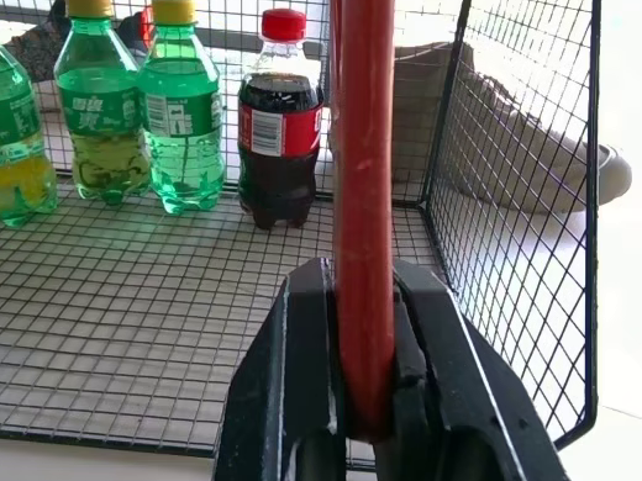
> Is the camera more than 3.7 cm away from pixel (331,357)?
Yes.
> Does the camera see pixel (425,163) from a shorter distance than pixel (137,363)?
No.
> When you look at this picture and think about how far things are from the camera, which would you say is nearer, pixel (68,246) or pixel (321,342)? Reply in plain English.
That's pixel (321,342).
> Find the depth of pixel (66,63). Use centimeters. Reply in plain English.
I'd estimate 33.7 cm.
